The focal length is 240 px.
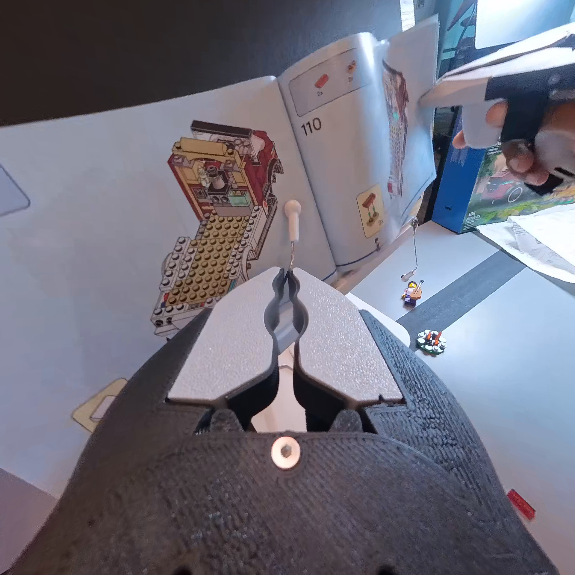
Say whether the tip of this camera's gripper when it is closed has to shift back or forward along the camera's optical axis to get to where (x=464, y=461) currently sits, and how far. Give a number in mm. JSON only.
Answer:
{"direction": "back", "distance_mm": 92}

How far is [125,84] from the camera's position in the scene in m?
0.11

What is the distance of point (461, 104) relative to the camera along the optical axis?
0.20 metres

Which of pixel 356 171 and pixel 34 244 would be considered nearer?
pixel 34 244

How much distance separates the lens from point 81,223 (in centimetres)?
10.2

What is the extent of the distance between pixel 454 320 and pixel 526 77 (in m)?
0.26

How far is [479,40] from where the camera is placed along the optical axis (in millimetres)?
363

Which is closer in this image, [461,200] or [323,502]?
[323,502]

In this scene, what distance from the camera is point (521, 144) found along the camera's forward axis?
0.672 ft

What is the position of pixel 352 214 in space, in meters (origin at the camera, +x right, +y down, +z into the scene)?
(0.047, -0.053, 0.175)

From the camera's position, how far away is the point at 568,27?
0.593ft

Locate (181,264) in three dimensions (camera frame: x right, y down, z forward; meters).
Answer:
(-0.057, -0.013, 0.131)

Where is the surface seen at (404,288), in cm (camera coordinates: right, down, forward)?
(18.8, 0.2, 38.7)

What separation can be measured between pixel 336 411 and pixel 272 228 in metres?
0.11

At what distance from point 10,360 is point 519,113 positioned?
33.0cm

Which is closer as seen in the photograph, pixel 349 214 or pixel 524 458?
pixel 349 214

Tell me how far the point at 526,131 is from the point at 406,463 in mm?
259

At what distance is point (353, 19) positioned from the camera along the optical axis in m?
0.16

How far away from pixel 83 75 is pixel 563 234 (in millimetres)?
578

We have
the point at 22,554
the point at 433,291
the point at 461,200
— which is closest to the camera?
the point at 22,554

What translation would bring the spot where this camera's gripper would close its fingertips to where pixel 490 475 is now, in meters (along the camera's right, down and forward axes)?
(0.042, 0.048, -0.094)

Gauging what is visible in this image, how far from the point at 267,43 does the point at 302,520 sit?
0.661 ft

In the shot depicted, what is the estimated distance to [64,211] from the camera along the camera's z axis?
9.9 centimetres

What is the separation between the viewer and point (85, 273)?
0.11m

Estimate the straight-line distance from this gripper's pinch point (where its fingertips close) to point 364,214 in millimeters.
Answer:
80

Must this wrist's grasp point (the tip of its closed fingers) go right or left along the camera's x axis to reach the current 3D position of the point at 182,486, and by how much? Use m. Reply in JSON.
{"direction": "left", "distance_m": 0.019}

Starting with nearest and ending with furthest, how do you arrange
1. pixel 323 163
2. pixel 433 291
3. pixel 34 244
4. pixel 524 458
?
pixel 34 244 < pixel 323 163 < pixel 524 458 < pixel 433 291
